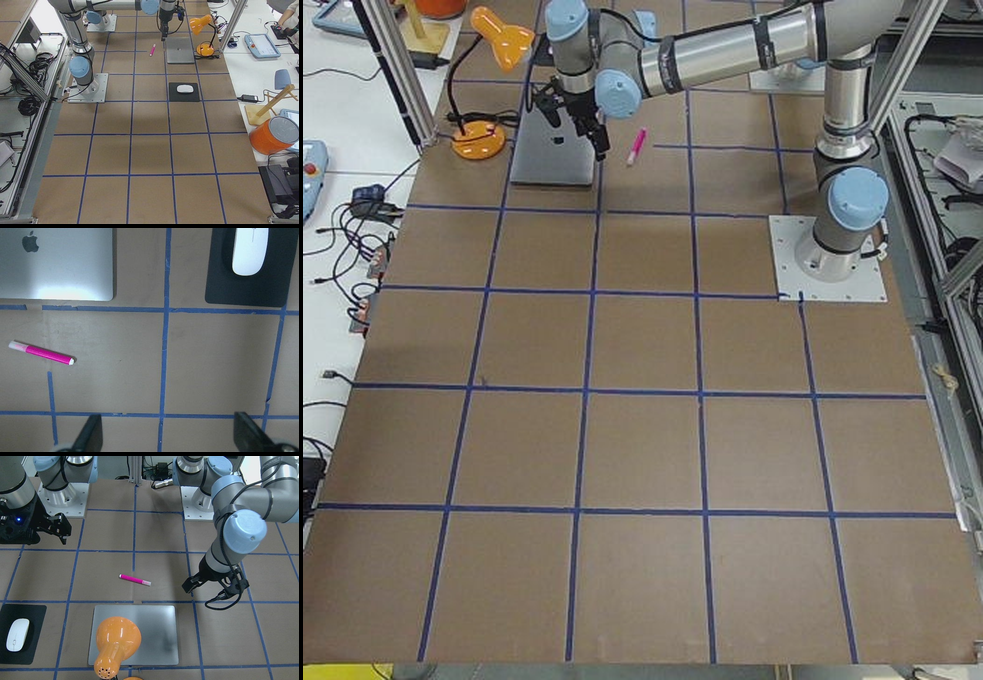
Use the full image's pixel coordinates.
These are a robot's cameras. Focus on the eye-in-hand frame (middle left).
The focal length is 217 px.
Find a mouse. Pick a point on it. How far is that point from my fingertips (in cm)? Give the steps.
Where the fingertips would meet: pixel (166, 418), depth ≈ 16.0 cm
Mouse: pixel (251, 252), depth ≈ 39.4 cm
Ahead = object depth - fingertip depth = 39.4 - 16.0 = 23.4 cm
Right of the fingertips ≈ 17.1 cm
Down from the fingertips ≈ -21.8 cm
Straight-line distance = √(ahead² + right² + down²) = √(23.4² + 17.1² + (-21.8)²) = 36.3 cm
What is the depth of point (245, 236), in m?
0.385
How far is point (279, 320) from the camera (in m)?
0.443
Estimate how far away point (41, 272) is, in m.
0.414
